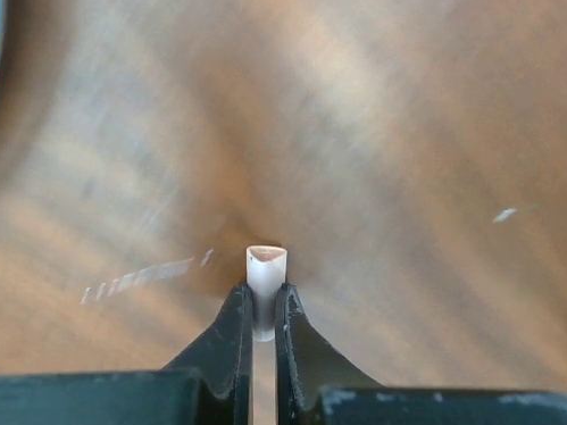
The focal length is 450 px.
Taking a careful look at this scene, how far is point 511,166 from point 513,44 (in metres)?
0.036

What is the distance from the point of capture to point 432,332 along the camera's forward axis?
0.540 ft

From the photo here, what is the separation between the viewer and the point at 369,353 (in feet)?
0.542

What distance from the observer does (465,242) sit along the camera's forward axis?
5.98 inches

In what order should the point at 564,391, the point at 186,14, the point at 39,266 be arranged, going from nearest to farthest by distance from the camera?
the point at 186,14
the point at 39,266
the point at 564,391

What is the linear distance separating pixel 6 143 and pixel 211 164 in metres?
0.058

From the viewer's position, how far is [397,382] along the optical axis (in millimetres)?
172

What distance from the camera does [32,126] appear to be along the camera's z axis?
0.123m

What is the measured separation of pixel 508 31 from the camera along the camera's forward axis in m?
0.128

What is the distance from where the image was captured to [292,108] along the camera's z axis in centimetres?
12.9

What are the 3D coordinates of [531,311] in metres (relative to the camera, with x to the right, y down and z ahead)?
(0.092, 0.037, 0.166)

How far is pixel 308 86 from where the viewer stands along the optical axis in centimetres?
12.8

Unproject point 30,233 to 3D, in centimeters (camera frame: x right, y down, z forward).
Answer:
(-7.8, 0.6, 13.3)

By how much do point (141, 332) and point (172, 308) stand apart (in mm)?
15

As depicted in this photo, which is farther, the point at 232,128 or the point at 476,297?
the point at 476,297

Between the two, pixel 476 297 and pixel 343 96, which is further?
pixel 476 297

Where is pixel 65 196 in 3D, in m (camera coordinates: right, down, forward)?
(-0.065, -0.005, 0.131)

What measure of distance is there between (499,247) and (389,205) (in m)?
0.044

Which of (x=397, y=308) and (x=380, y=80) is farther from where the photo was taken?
(x=397, y=308)

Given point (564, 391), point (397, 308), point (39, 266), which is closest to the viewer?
point (39, 266)

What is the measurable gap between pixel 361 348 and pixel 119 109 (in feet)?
0.379

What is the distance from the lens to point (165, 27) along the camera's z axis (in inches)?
4.64

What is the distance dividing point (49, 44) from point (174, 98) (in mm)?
34
